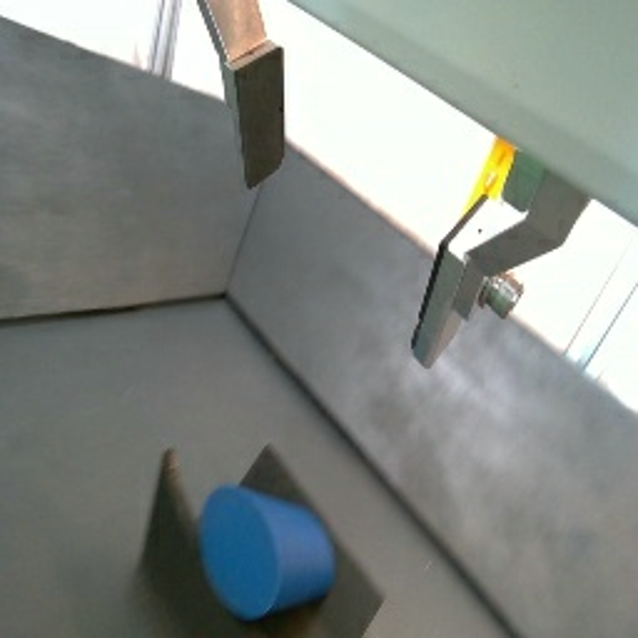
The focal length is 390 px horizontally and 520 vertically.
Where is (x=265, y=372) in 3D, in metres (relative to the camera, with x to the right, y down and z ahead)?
(-0.052, 0.043, 0.444)

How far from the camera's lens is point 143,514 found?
0.270m

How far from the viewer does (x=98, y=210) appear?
394 millimetres

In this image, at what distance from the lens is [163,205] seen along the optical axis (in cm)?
45.1

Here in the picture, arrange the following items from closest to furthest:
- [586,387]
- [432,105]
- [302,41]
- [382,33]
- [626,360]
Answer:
[382,33] < [586,387] < [626,360] < [432,105] < [302,41]

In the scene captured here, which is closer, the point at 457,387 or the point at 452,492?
the point at 452,492

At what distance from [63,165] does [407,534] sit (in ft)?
1.379

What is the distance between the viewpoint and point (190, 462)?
1.040 ft

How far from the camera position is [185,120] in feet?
1.592

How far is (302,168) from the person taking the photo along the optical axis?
574 mm

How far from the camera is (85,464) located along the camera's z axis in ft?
0.911

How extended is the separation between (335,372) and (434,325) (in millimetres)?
330

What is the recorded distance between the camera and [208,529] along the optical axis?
0.650 feet

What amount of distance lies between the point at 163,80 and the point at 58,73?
4.63 inches

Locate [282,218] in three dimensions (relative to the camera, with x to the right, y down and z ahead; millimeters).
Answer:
(-40, -108, 543)

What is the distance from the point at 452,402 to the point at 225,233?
0.321m

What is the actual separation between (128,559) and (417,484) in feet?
0.850

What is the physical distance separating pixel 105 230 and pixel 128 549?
0.251 meters

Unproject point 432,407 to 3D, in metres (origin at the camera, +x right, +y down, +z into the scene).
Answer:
(0.127, 0.067, 0.409)

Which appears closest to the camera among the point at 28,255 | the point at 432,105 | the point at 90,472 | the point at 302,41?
the point at 90,472

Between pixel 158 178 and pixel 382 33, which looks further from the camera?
pixel 158 178

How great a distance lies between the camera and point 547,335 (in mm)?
491
